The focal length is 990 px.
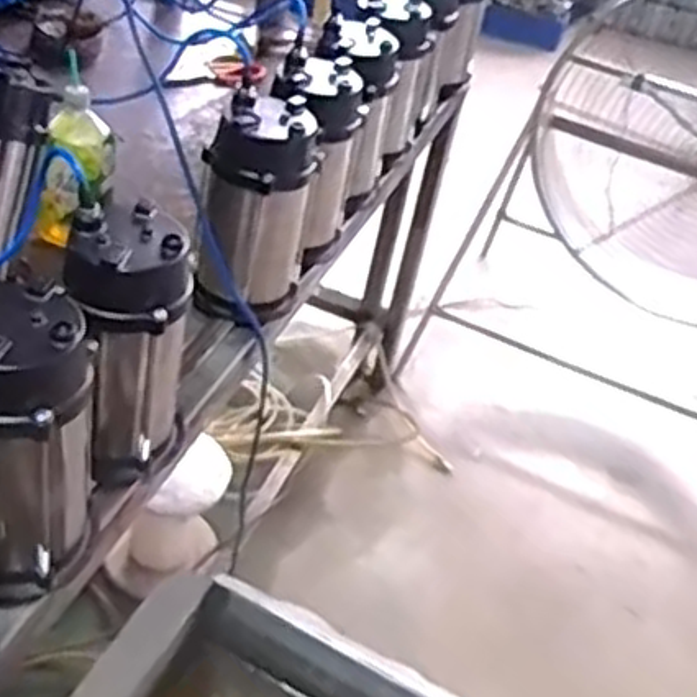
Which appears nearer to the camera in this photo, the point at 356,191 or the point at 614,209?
the point at 356,191

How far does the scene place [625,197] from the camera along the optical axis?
2.208 meters

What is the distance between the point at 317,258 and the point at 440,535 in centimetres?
91.1

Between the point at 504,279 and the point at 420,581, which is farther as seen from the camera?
the point at 504,279

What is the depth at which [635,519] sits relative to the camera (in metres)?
2.192

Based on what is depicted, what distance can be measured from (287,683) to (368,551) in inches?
41.16

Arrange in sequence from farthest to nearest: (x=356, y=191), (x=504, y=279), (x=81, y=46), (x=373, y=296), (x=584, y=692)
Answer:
(x=504, y=279) > (x=373, y=296) > (x=584, y=692) > (x=81, y=46) > (x=356, y=191)

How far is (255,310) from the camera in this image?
1.183 meters

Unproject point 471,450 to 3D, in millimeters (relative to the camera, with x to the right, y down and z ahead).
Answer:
(259, 211, 2205)

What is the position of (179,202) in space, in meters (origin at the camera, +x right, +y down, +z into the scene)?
(-0.238, -0.206, 1.363)

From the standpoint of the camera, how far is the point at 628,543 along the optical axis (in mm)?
2142

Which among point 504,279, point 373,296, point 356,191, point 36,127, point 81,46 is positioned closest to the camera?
point 36,127

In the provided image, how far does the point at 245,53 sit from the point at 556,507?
3.736 ft

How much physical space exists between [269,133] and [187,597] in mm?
495

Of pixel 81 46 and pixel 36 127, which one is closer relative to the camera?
pixel 36 127

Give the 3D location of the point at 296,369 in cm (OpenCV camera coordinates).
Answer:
(-12.2, 4.4, 225.5)

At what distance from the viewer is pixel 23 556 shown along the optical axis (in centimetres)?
86.6

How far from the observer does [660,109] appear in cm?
211.7

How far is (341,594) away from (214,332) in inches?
35.05

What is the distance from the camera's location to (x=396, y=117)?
1435mm

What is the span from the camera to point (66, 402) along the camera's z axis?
77.6 cm

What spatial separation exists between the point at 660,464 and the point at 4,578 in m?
1.745

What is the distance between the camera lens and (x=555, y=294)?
2803mm
